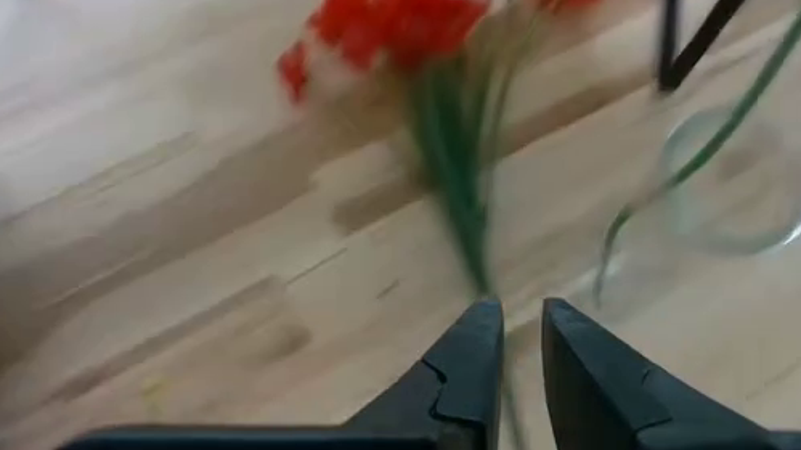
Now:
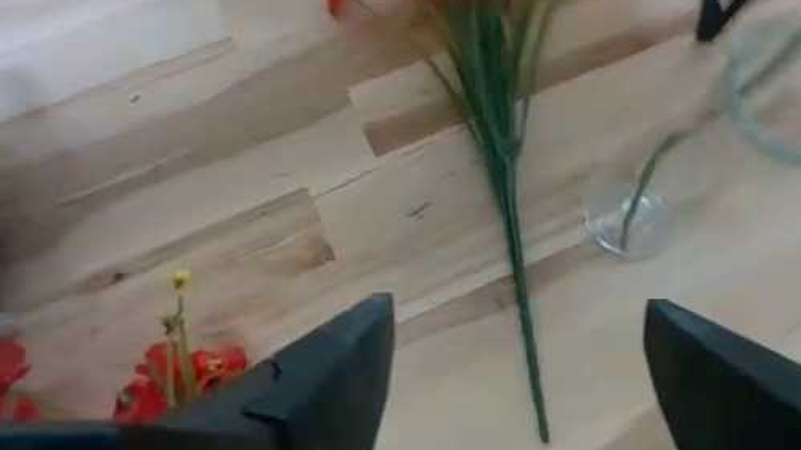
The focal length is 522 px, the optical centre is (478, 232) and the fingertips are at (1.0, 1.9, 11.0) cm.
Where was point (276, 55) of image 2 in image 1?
[240, 145]
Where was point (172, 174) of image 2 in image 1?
[140, 273]
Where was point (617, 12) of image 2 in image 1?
[575, 71]
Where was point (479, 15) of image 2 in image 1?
[435, 93]
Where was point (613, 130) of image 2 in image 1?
[581, 191]
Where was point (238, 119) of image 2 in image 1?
[204, 212]
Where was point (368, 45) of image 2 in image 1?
[329, 127]
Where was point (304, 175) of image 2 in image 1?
[272, 262]
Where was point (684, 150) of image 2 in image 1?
[639, 222]
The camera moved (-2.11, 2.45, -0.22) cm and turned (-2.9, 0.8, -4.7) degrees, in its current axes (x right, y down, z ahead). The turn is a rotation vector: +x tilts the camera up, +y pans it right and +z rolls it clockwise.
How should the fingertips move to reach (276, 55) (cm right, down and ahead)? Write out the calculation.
In image 1: (240, 145)
Lens distortion: small
Without the rotation = (240, 145) rotated by (2.9, -0.8, 4.7) degrees = (238, 97)
Parallax in y = 97 - 55 = 42 px
Pixels from centre = 97 - 232 = -135 px
Depth = (focal length * move down - pixels from centre * move ahead) / parallax = (522 * 2.45 - (-135) * (-0.22)) / 42 = (1278.9 - 29.7) / 42 = 1249.2 / 42 = 29.7 cm
Right of the camera = (x - centre x) * depth / focal length = (276 - 478) * 29.7 / 522 = -11.5 cm
Down from the camera = (y - centre y) * depth / focal length = (55 - 232) * 29.7 / 522 = -10.1 cm
From the fingertips = (right, down, depth) - fingertips = (-11.5, -10.1, 29.7) - (1.0, 1.9, 11.0) = (-12.5, -12.0, 18.7) cm
Between the fingers? no
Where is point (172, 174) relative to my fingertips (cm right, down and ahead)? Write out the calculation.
In image 1: (140, 273)
Lens distortion: small
Without the rotation = (140, 273) rotated by (2.9, -0.8, 4.7) degrees = (129, 218)
Parallax in y = 218 - 174 = 44 px
Pixels from centre = 218 - 232 = -14 px
Depth = (focal length * move down - pixels from centre * move ahead) / parallax = (522 * 2.45 - (-14) * (-0.22)) / 44 = (1278.9 - 3.08) / 44 = 1275.82 / 44 = 29.0 cm
Right of the camera ~ -17.2 cm
Down from the camera ~ -3.3 cm
From the fingertips = (right, down, depth) - fingertips = (-17.2, -3.3, 29.0) - (1.0, 1.9, 11.0) = (-18.2, -5.2, 18.0) cm
Between the fingers? no
